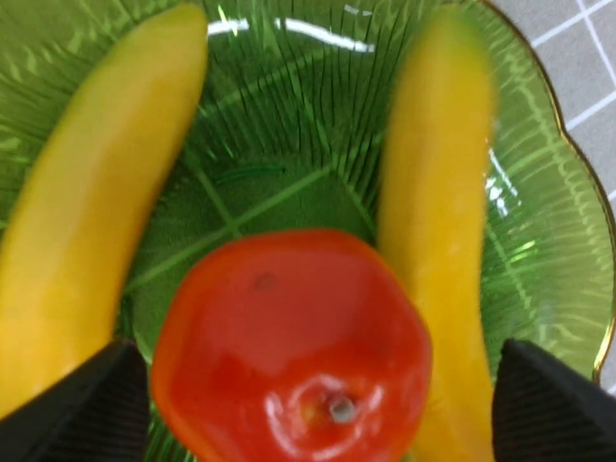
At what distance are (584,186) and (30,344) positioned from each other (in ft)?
0.631

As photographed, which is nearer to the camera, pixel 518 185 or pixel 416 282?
pixel 416 282

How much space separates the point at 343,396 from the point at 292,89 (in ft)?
0.397

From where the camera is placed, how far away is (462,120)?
185 millimetres

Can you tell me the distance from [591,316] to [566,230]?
34mm

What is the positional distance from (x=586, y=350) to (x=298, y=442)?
5.49 inches

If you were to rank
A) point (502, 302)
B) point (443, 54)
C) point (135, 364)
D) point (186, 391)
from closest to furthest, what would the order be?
1. point (135, 364)
2. point (186, 391)
3. point (443, 54)
4. point (502, 302)

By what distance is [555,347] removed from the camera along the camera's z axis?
8.72 inches

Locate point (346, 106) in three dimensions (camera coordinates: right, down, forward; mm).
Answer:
(14, -47, 219)

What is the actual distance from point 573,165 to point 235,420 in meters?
0.160

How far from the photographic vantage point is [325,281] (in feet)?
0.459

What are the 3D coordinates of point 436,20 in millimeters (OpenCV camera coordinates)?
(43, -70, 194)

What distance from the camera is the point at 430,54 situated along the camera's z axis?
7.41 inches

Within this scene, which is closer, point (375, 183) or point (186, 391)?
point (186, 391)

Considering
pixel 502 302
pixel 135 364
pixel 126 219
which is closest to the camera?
pixel 135 364

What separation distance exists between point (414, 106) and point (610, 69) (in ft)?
0.459

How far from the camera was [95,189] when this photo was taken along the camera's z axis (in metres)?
0.160

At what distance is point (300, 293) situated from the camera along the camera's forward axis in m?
0.137

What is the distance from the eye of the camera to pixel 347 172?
0.720 ft

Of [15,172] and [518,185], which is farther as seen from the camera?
[518,185]

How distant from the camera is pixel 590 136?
0.867 ft

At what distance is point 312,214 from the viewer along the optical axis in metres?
0.213

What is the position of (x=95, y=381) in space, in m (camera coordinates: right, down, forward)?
(-0.035, 0.025, 0.095)
